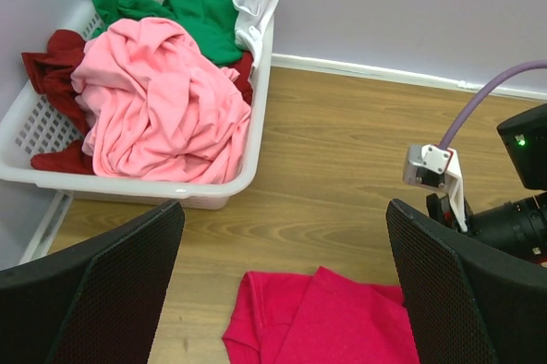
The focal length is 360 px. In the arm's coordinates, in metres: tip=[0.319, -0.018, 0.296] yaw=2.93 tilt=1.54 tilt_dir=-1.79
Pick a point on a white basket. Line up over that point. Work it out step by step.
White basket: at (139, 188)
Where the gripper would land: (259, 349)
Error right in the picture: about -0.124 m
Error up in the picture: about 0.116 m
Picture right, in the arm's axes = (cos(yaw), sin(yaw)) = (cos(2.93), sin(2.93)) = (-0.978, 0.210)
Picture up, in the arm's axes = (-sin(yaw), cos(yaw)) = (-0.210, -0.978)
Move = error right * picture right + error up * picture up = -0.124 * (-0.978, 0.210) + 0.116 * (-0.210, -0.978) = (0.097, -0.139) m
Target = tip + move = (0.319, -0.018) + (0.097, -0.139) = (0.416, -0.157) m
Distance to move = sqrt(0.097^2 + (-0.139)^2) = 0.169 m
Lined up already (within 0.02 m)? 0.169 >= 0.02, so no
